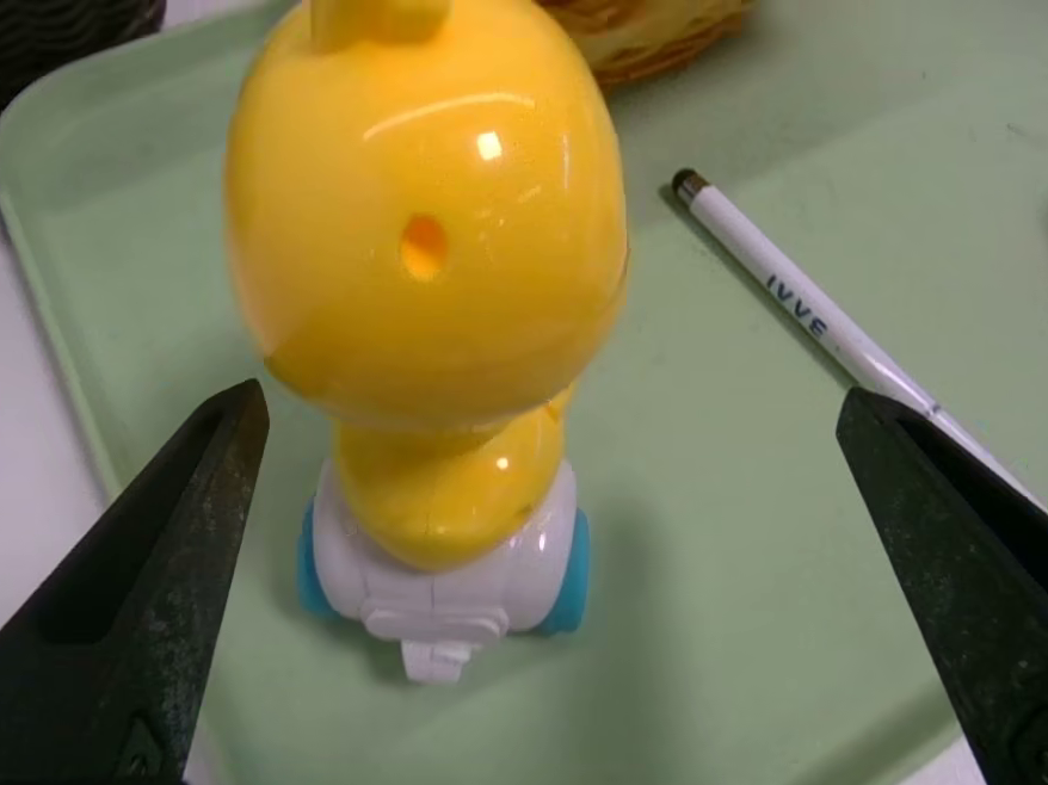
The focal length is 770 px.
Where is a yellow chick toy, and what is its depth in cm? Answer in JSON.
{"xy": [426, 195], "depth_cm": 7.0}
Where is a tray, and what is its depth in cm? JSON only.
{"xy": [919, 129], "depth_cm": 23.2}
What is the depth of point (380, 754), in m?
0.152
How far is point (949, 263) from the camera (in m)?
0.208
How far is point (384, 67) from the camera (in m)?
0.069
